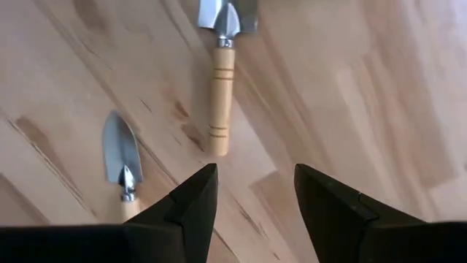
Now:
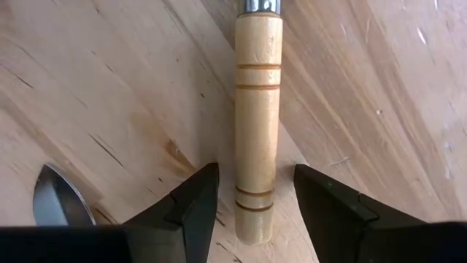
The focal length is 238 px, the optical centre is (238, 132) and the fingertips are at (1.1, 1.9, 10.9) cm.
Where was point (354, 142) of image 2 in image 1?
[269, 109]
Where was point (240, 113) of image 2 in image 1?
[213, 88]
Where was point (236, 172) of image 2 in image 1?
[210, 118]
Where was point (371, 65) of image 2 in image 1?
[277, 72]
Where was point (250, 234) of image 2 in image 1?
[215, 150]
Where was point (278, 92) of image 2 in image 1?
[232, 81]
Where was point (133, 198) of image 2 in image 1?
[156, 132]
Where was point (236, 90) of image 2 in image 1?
[212, 79]
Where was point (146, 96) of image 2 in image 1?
[168, 79]
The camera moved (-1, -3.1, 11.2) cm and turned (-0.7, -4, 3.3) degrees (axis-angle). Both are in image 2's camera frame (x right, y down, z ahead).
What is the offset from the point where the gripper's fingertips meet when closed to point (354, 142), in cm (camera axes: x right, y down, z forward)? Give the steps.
Match in image 1: (269, 109)
Lens distortion: small
With the camera's turn undone = (269, 109) rotated by (0.7, 4, -3.3) degrees = (285, 104)
Disparity in x = 285 - 354 = -69 px
Pixels from centre = 285 - 238 = 47 px
Depth = (focal length · move right - pixels from centre · move ahead) / disparity = (238 · (-1) - 47 · 11.2) / (-69) = (-238 - 526.4) / (-69) = -764.4 / (-69) = 11.1 cm
Right of the camera = (x - centre x) · depth / focal length = (354 - 238) · 11.1 / 238 = 5.4 cm
Down from the camera = (y - centre y) · depth / focal length = (142 - 132) · 11.1 / 238 = 0.5 cm
Offset = (right, down, depth) - fingertips = (5.4, 0.5, 11.1) - (1.1, 1.9, 10.9) = (4.3, -1.4, 0.2) cm
Is that point where the fingertips would close? maybe
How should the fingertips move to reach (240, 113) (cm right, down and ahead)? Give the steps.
Match in image 1: (213, 88)
Lens distortion: small
With the camera's turn undone = (213, 88) rotated by (0.7, 4, -3.3) degrees = (227, 86)
Disparity in y = 86 - 113 = -27 px
Pixels from centre = 86 - 132 = -46 px
Depth = (focal length · move down - pixels from centre · move ahead) / disparity = (238 · (-3.1) - (-46) · 11.2) / (-27) = (-737.8 - (-515.2)) / (-27) = -222.6 / (-27) = 8.2 cm
Right of the camera = (x - centre x) · depth / focal length = (240 - 238) · 8.2 / 238 = 0.1 cm
Down from the camera = (y - centre y) · depth / focal length = (113 - 132) · 8.2 / 238 = -0.7 cm
Offset = (right, down, depth) - fingertips = (0.1, -0.7, 8.2) - (1.1, 1.9, 10.9) = (-1.0, -2.6, -2.7) cm
Is that point where the fingertips would close? no
